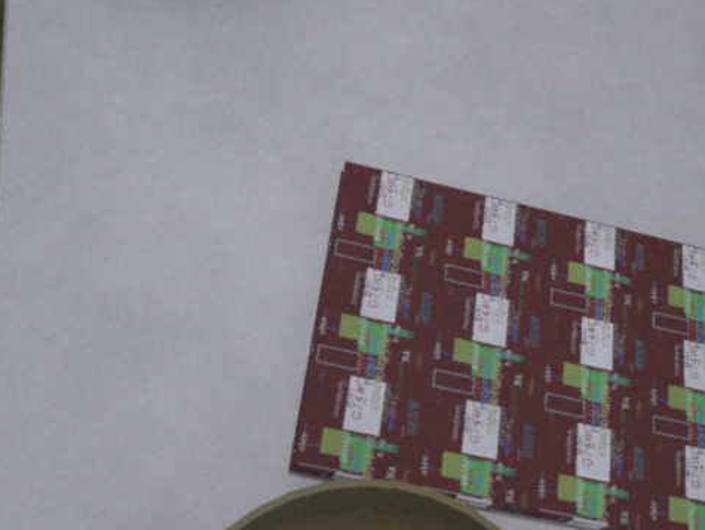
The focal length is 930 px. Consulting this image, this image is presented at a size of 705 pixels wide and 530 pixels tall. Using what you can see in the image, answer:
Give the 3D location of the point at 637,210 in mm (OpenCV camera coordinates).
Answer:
(161, -31, 521)

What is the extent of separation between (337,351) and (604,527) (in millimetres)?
150

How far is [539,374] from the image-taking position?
17.82 inches

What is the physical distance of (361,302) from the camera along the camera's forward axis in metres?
0.449

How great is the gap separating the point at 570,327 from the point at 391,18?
0.209 metres

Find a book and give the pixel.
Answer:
[538,365]

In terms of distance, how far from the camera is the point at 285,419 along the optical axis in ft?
1.406

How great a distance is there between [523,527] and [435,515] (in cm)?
8.1

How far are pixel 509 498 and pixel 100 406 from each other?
189 millimetres

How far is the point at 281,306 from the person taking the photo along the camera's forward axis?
452mm

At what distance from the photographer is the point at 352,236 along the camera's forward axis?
0.463 metres

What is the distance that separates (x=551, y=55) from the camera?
1.824 ft

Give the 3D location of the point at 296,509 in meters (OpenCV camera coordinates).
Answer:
(-0.022, 0.095, 0.358)

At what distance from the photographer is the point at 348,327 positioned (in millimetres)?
442

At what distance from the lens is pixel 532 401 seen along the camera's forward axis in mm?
446
